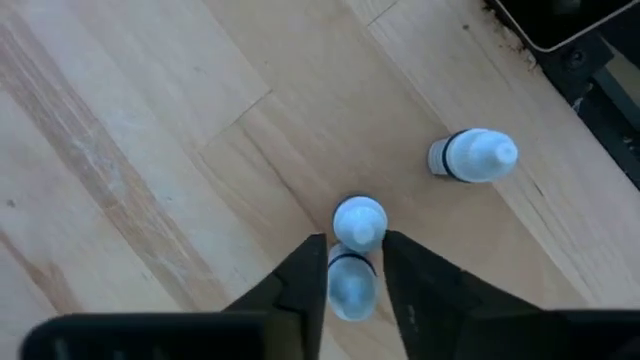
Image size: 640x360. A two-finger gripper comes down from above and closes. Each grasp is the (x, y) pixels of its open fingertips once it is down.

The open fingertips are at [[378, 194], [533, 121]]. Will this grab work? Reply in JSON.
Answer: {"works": true}

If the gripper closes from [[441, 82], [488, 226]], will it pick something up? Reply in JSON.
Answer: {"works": true}

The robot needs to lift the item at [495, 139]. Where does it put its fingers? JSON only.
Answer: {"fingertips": [[425, 119], [491, 195]]}

